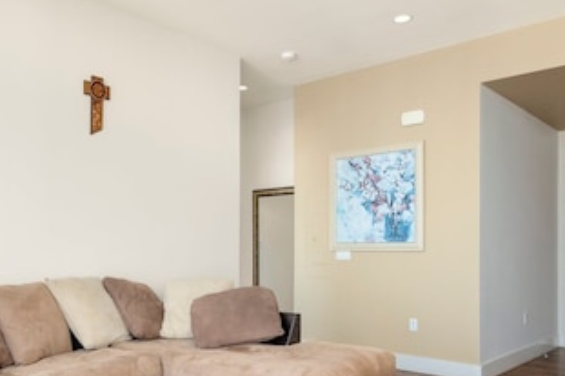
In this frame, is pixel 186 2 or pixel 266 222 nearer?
pixel 186 2

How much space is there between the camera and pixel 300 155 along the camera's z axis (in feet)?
19.7

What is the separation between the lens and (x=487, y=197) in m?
4.94

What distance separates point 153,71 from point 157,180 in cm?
90

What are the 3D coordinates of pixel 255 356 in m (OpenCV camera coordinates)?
(-0.16, 0.96, 2.94)

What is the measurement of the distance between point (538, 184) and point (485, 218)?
5.15 feet

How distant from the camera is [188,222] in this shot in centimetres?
468

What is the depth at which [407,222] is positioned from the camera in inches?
202

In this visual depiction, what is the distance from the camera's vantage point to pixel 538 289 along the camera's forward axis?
6.04m

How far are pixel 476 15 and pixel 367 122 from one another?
1.40 m

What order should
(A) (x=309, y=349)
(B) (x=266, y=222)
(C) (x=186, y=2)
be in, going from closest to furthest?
1. (A) (x=309, y=349)
2. (C) (x=186, y=2)
3. (B) (x=266, y=222)

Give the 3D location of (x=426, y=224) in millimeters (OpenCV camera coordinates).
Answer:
(1289, 356, 5062)

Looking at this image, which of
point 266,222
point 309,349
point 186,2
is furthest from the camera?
point 266,222

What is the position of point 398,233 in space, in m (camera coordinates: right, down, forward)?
(1.07, 0.45, 5.18)

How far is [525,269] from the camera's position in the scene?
5.73 meters

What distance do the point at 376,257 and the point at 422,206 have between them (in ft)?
2.17

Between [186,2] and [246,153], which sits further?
[246,153]

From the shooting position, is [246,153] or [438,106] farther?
[246,153]

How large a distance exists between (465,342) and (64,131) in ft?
12.2

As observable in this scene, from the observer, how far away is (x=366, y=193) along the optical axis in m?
5.43

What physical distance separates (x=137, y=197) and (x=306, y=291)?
92.3 inches

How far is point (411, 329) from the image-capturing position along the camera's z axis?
16.5 ft

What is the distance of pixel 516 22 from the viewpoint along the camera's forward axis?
4.66 meters
